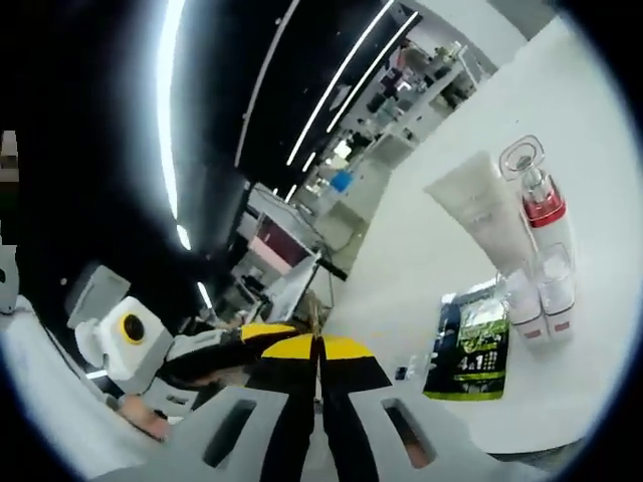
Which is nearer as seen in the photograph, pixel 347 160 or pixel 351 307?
pixel 351 307

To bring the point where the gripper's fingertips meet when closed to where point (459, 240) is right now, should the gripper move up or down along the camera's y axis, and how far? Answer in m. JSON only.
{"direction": "up", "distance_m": 0.059}

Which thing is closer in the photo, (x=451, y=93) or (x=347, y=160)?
(x=451, y=93)

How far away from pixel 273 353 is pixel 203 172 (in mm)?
705

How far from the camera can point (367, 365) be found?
0.246 feet

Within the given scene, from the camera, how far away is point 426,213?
1.683ft

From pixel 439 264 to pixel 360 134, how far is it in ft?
16.203

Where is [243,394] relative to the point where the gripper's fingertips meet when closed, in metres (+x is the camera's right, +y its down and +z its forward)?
(-0.036, -0.005, -0.074)

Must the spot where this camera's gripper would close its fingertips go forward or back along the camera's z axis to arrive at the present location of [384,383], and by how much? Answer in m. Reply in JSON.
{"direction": "back", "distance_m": 0.067}

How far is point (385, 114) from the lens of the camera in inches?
155.64

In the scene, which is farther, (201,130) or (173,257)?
(173,257)

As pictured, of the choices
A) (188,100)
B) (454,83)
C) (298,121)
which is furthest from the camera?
(298,121)

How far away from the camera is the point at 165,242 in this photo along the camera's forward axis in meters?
2.790

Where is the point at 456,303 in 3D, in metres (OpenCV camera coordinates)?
(0.201, 0.089, 0.253)

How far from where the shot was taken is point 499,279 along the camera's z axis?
0.660ft

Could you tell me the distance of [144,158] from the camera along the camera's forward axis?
1626mm

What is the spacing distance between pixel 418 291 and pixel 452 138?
63.6cm

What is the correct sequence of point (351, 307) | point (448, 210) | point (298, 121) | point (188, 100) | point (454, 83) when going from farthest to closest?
1. point (298, 121)
2. point (454, 83)
3. point (188, 100)
4. point (351, 307)
5. point (448, 210)

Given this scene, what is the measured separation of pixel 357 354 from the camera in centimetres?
8.4

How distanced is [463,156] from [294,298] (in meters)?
0.683

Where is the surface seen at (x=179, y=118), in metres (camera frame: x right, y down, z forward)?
(-1.619, -1.442, 1.785)

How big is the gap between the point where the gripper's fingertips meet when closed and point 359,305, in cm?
43.4

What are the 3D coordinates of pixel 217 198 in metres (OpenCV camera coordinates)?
(-0.351, -0.154, 0.676)

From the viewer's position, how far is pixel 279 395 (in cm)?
5.6

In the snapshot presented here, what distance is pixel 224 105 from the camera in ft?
7.272

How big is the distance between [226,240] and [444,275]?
811 mm

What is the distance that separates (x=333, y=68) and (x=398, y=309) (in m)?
4.619
